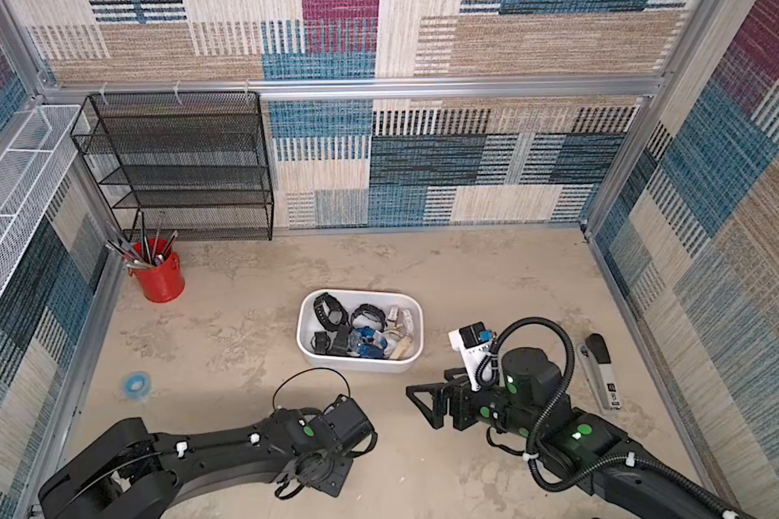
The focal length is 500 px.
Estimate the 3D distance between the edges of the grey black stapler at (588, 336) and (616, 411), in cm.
14.4
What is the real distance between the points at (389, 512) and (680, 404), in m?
0.62
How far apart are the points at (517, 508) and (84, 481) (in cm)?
68.1
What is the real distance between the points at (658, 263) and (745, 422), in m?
0.34
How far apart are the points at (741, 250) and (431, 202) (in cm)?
61.1
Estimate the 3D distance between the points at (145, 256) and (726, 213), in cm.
109.6
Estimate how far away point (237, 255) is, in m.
1.19
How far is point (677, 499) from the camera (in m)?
0.50
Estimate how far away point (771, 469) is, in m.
0.77
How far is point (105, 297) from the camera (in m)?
1.16
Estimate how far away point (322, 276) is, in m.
1.15
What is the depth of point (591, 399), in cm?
94.9
